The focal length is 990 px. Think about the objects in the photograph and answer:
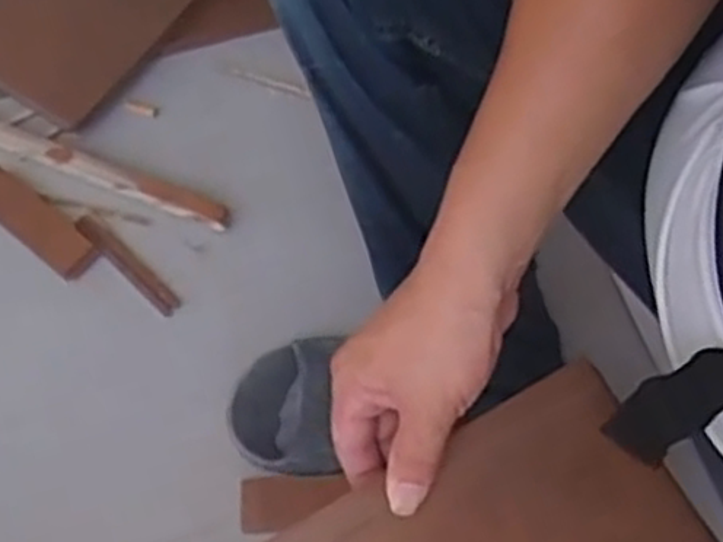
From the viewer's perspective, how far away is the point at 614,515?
512 millimetres

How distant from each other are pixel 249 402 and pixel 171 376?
0.085 m

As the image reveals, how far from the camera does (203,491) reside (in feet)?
2.677

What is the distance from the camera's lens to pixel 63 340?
0.856 metres

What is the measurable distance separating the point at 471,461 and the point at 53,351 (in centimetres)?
46.7

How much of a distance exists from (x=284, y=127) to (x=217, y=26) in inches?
5.12

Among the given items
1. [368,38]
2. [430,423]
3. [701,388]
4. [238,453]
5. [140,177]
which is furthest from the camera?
[140,177]

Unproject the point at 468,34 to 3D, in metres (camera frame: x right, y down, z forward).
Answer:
(0.058, -0.128, 0.534)

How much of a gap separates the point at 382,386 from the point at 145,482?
1.301 ft

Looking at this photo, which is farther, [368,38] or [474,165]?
[368,38]

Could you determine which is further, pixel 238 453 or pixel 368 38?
pixel 238 453

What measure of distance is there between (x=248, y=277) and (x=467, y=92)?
0.363m

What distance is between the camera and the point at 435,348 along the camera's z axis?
0.473 m

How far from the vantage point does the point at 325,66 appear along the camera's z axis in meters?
0.587

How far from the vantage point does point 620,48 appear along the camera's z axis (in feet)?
1.484

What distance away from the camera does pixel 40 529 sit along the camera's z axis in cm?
79.5

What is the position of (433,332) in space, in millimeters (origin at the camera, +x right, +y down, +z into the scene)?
(34, 30, 472)

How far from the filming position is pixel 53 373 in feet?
2.777

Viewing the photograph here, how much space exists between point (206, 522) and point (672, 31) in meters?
0.542

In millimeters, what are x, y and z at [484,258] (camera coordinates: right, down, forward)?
(58, -6, 464)

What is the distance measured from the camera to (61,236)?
2.900 ft

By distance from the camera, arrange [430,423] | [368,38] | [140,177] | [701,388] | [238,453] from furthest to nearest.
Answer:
[140,177] > [238,453] > [368,38] > [430,423] > [701,388]

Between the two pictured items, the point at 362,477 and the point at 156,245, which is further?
the point at 156,245
